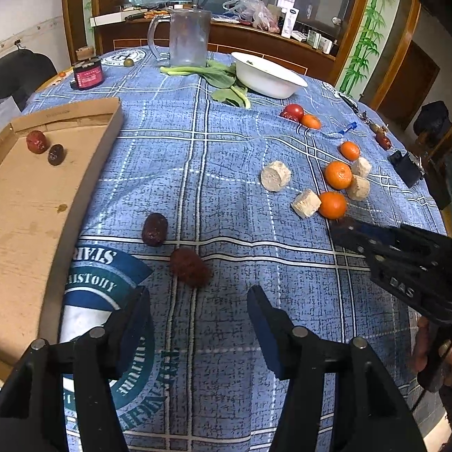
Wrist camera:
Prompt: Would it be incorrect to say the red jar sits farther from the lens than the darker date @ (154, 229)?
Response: No

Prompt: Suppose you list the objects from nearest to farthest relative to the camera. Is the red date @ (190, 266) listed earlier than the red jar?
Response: Yes

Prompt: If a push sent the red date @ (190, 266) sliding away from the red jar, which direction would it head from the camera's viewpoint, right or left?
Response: Right

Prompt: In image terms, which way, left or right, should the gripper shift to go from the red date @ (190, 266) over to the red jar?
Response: Left

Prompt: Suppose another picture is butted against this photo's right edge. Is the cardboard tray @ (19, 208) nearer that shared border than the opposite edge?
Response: No

